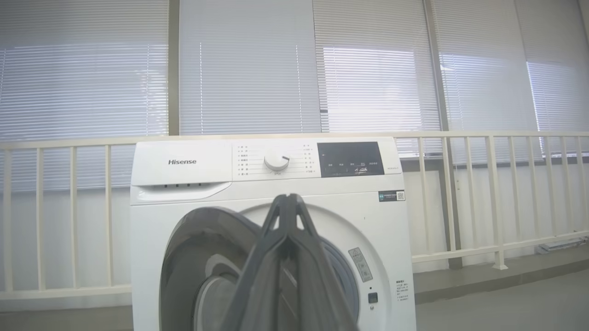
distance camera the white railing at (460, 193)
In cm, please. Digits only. 135.5
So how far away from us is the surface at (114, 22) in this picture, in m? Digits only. 1.198
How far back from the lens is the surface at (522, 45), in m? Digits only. 1.566
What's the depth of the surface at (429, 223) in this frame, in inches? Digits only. 55.0
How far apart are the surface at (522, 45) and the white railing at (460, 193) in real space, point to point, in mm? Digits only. 1265
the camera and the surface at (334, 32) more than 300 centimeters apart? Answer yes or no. no
